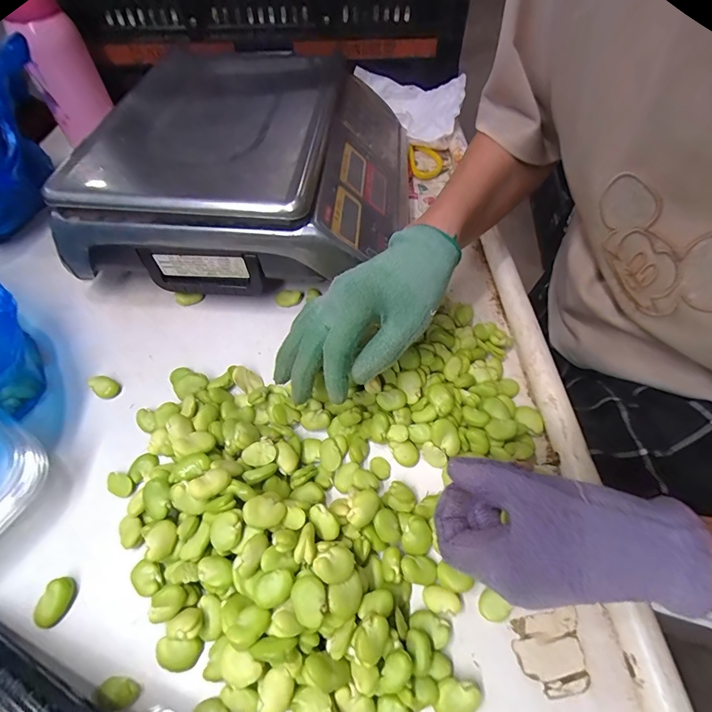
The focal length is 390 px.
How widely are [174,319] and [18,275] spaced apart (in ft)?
0.588

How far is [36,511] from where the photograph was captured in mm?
292

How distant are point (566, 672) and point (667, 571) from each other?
0.385 feet

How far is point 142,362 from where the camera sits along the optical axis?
374mm

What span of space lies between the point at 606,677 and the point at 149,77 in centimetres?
68.8

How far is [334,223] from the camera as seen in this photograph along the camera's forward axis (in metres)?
0.361

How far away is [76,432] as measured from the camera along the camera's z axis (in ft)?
1.085

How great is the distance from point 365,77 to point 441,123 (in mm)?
156

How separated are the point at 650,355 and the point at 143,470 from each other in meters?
0.428

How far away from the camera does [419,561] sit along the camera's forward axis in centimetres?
26.9

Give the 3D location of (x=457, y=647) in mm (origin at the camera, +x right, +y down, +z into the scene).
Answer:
(64, 185, 250)

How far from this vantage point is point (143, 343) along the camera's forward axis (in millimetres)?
386

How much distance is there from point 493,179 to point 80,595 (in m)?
0.438

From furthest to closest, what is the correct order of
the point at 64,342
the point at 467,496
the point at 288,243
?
1. the point at 64,342
2. the point at 288,243
3. the point at 467,496

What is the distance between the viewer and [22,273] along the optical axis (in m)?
0.424

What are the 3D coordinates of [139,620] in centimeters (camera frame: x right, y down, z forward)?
(-14.2, 17.3, 25.9)

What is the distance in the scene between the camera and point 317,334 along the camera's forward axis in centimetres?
28.3

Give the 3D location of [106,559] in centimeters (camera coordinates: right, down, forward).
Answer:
(-17.6, 14.3, 27.8)

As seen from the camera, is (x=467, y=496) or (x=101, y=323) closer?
(x=467, y=496)

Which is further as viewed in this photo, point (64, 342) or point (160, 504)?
point (64, 342)

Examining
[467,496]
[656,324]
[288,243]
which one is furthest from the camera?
[288,243]

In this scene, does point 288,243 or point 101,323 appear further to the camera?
point 101,323

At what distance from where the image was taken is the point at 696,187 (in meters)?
0.200
